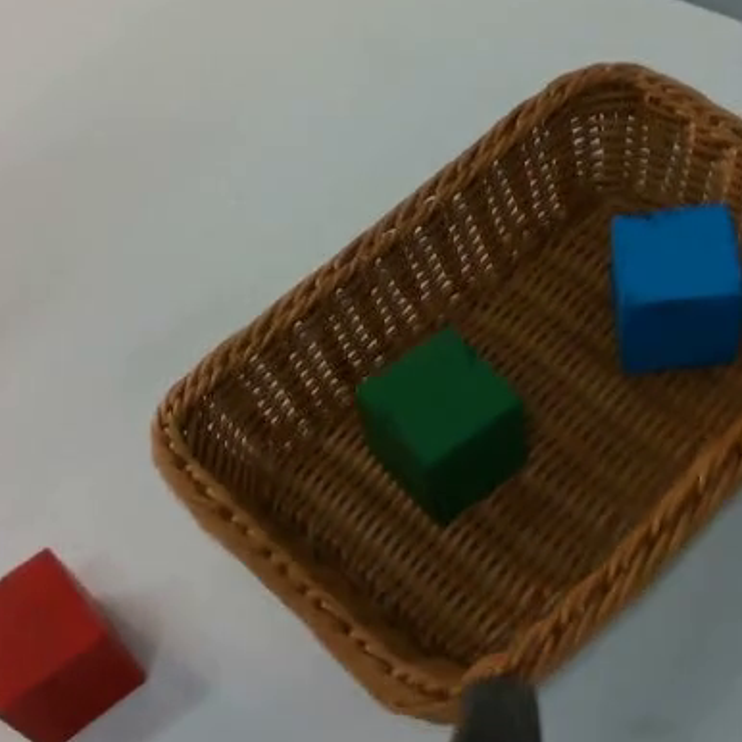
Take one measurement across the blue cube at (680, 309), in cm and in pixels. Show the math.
Actual span ≈ 6.7 cm
Edges: (670, 210), (687, 365)
Span in the image = sqrt((687 - 670)^2 + (365 - 210)^2) = 156 px
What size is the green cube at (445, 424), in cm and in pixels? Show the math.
Actual span ≈ 6.7 cm
Edges: (394, 362), (495, 485)
Span in the image = sqrt((495 - 394)^2 + (485 - 362)^2) = 159 px
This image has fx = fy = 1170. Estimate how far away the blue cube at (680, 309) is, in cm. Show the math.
Depth = focal length * actual span / span in the image = 1170 * 6.7 / 156 = 50.2 cm
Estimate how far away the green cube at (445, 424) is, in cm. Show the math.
Depth = focal length * actual span / span in the image = 1170 * 6.7 / 159 = 49.3 cm
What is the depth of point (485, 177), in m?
0.530
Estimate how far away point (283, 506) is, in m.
0.504
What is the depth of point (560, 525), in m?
0.486
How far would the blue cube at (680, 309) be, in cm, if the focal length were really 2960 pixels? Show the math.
Depth = focal length * actual span / span in the image = 2960 * 6.7 / 156 = 127.1 cm
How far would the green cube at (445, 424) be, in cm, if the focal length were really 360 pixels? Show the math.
Depth = focal length * actual span / span in the image = 360 * 6.7 / 159 = 15.2 cm
